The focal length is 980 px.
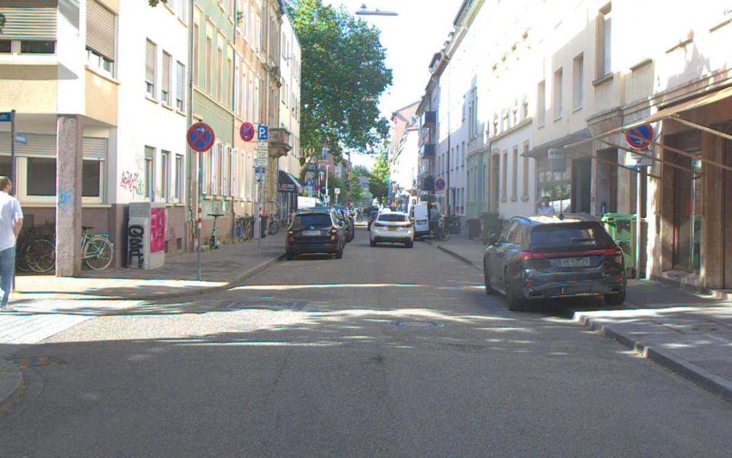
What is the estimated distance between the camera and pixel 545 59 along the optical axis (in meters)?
32.5

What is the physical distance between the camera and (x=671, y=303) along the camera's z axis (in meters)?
15.0

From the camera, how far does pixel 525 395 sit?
8117 mm

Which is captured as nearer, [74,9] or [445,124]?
[74,9]

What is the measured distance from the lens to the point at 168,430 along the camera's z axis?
6695 mm

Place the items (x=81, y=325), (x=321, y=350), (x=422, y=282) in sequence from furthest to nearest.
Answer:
(x=422, y=282) → (x=81, y=325) → (x=321, y=350)

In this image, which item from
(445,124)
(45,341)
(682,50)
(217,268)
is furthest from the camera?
(445,124)

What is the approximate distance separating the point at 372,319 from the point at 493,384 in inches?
190

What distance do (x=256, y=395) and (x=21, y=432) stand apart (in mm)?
1897

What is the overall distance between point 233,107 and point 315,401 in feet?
111

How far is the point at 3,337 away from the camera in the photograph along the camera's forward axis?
11.3 meters

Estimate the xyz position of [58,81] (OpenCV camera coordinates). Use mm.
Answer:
(-6037, -2767, 19331)

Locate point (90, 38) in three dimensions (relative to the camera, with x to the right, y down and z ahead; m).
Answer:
(-5.68, -3.74, 20.23)

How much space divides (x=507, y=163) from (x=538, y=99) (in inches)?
311

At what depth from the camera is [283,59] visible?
62.7 metres

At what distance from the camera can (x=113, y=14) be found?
2196cm

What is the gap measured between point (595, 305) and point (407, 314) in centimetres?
326

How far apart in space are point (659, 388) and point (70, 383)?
16.8 feet

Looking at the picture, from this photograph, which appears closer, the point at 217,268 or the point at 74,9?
the point at 74,9

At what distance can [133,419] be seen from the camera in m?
7.15

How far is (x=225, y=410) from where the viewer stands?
7397mm

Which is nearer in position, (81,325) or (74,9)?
(81,325)

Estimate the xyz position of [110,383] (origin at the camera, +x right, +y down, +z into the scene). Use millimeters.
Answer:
(-2218, 1277, 8603)
